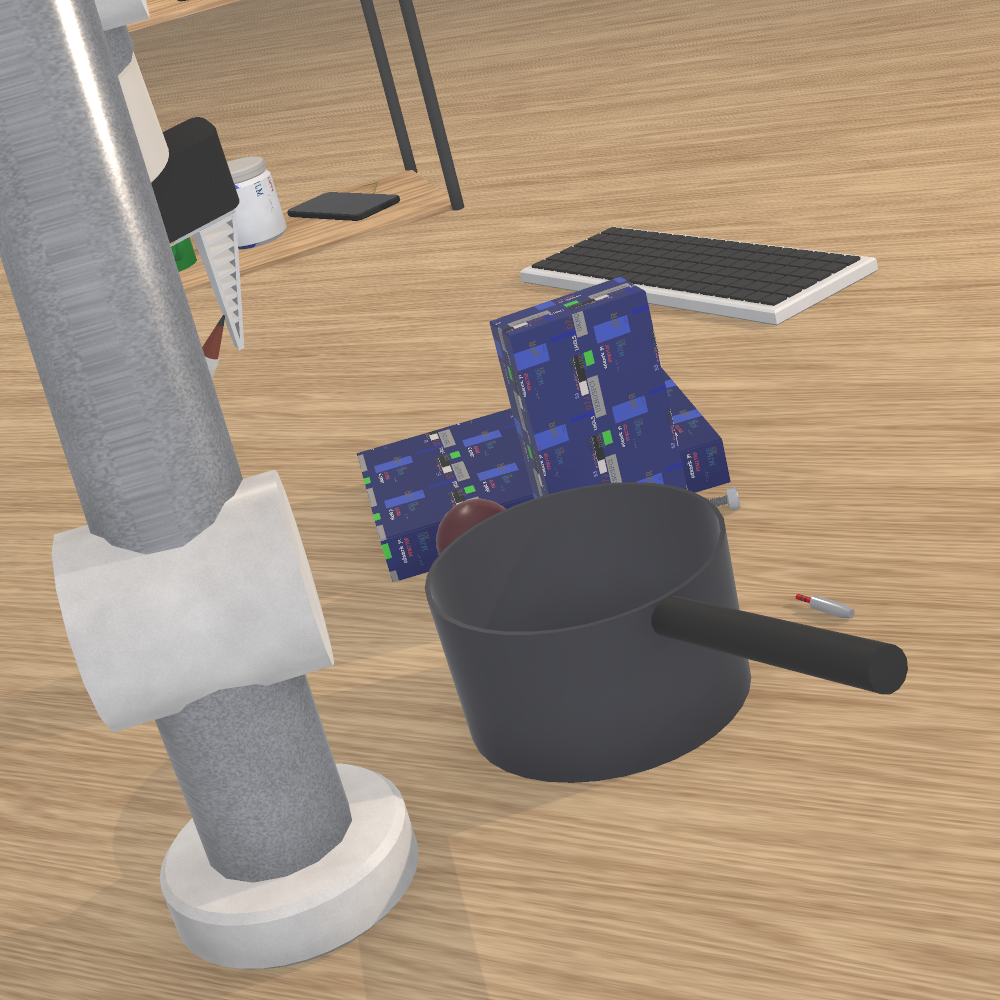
In this image, the depth of the box at (589, 390) is roughly 1.0 m.
The distance from the camera to the keyboard at (705, 272) is 1.6 m.
By my estimate, the pot at (625, 662) is 0.9 m from the camera.
The distance of the box at (589, 390) from the keyboard at (705, 272) is about 0.6 m.
Measured from the camera, the closer of the plug at (827, 606) and the spot at (10, 435) is the plug at (827, 606).
The estimated depth of the spot at (282, 477) from the camera is 1.4 m.
